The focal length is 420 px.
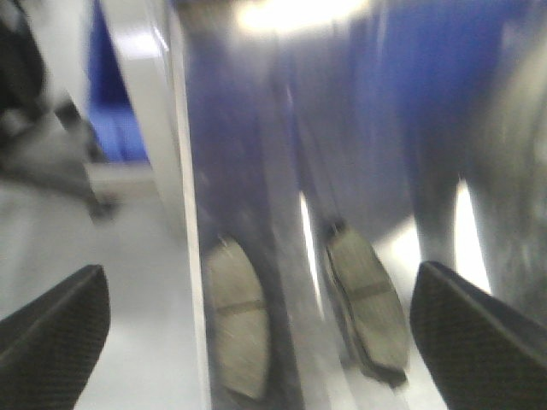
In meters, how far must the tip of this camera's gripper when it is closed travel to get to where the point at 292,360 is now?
0.18

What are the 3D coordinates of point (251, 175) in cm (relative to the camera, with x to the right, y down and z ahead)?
(-0.8, -0.9, 34.0)

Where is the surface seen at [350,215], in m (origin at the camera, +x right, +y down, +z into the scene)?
(0.069, 0.023, 0.328)

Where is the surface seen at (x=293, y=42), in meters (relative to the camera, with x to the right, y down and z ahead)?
(0.031, -0.142, 0.415)

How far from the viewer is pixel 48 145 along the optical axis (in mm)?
1260

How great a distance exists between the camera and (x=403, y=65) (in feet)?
1.35

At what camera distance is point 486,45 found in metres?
0.44

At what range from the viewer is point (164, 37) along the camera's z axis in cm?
42.7

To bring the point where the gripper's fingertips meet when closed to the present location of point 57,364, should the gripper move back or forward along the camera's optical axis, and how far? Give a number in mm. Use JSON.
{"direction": "back", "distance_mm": 28}

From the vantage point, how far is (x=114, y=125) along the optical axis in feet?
2.39

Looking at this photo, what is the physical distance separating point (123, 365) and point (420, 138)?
2.919ft

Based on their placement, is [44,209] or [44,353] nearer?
[44,353]

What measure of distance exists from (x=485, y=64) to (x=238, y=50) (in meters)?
0.25

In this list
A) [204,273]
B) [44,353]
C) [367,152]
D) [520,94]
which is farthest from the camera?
[520,94]

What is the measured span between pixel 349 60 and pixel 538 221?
21.4cm

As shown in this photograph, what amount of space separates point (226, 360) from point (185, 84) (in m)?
0.24

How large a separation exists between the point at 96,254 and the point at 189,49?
0.85 metres

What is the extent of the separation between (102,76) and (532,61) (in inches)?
26.75

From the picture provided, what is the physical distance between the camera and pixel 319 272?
305 millimetres

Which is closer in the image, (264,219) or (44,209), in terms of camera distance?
(264,219)

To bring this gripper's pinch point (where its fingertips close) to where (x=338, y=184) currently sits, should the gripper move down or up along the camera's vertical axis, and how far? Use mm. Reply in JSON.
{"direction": "up", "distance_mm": 32}

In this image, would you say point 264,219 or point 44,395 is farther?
point 264,219

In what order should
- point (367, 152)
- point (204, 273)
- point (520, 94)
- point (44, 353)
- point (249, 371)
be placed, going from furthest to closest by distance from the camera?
point (520, 94) > point (367, 152) > point (204, 273) > point (249, 371) > point (44, 353)

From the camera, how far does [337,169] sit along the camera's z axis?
0.35m

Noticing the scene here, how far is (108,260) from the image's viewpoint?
3.604 ft

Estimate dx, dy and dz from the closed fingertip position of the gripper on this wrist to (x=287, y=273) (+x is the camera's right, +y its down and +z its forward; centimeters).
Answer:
(1.8, 3.3, 18.3)

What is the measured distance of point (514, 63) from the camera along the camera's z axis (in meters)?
0.43
